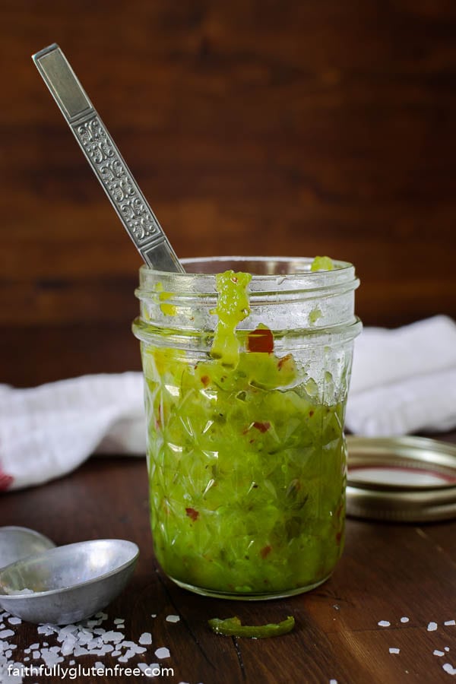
(1) From where this photo was taken, how far away is the glass mason jar? Measure in cm. Reply in plain English.
Solution: About 36.9 centimetres.
(2) From where this photo was taken, how far away is the green pepper slice? Measure in cm. Reply in plain English.
Solution: About 35.9 centimetres.
(3) From where this photo was taken, how far away is the mason jar rim? Measure in cm. Reply in plain English.
Solution: About 36.5 centimetres.
(4) From where this photo was taken, how far away is the surface at [203, 322]? Measure in cm. Reply in plain English.
Solution: About 37.0 centimetres.
(5) From where this photo was taken, how far away is the surface at [406, 571]? Measure in cm. Reply in plain English.
Solution: About 40.3 centimetres.
